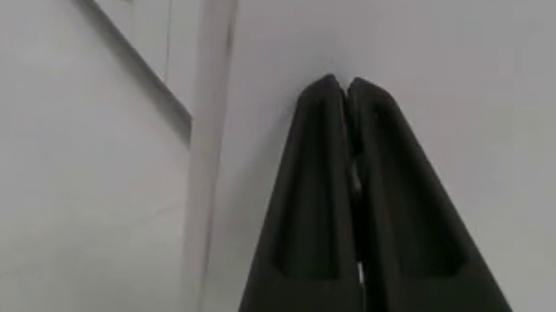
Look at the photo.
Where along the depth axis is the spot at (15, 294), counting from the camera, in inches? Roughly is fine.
34 inches

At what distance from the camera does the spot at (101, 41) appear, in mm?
1286 millimetres

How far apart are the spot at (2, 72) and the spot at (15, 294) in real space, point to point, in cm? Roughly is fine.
51 centimetres

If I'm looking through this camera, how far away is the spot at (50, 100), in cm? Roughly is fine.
114 centimetres

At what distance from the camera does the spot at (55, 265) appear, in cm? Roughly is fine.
90 centimetres

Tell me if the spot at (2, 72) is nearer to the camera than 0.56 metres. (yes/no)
no

